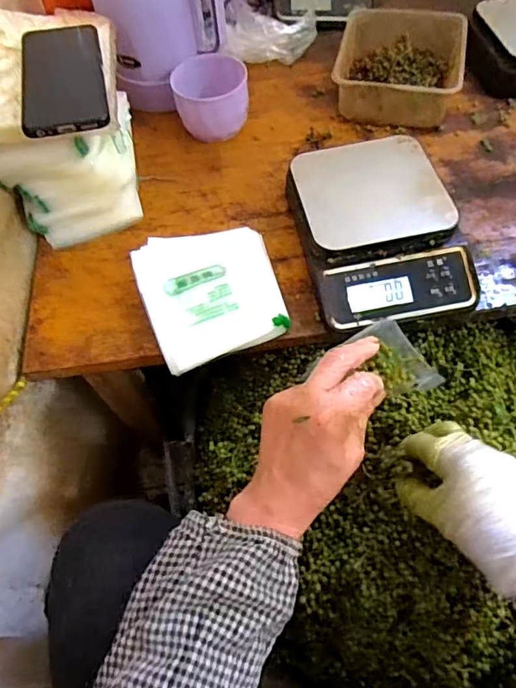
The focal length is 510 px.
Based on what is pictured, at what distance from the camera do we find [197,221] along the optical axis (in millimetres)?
589

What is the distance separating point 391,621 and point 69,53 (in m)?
0.612

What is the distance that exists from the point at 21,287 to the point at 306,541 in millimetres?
389

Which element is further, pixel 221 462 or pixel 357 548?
pixel 221 462

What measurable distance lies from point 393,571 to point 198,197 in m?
0.451

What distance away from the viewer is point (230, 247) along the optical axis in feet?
1.775

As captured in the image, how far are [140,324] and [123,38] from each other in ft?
1.256

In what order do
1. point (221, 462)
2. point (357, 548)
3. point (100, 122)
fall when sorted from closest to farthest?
point (357, 548) → point (100, 122) → point (221, 462)

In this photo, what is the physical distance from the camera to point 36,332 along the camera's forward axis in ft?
1.718

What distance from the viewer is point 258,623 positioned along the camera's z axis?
294mm

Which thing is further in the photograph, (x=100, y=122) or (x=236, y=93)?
(x=236, y=93)

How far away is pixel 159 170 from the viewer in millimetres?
640

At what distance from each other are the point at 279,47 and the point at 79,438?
1.965ft

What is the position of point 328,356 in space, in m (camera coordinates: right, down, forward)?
(0.047, 0.009, 0.342)

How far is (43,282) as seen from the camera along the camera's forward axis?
0.560 meters

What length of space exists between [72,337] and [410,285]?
1.110 feet

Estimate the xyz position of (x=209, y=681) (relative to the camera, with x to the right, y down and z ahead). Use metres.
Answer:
(-0.026, 0.183, 0.276)

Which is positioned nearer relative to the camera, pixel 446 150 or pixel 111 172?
pixel 111 172

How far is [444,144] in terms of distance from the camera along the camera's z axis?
2.065 ft

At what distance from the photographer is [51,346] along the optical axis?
1.672 ft

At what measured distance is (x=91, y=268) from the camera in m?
0.566

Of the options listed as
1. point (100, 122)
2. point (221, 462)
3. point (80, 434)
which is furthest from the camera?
point (80, 434)

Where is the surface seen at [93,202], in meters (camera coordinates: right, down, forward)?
(-0.177, -0.151, 0.546)
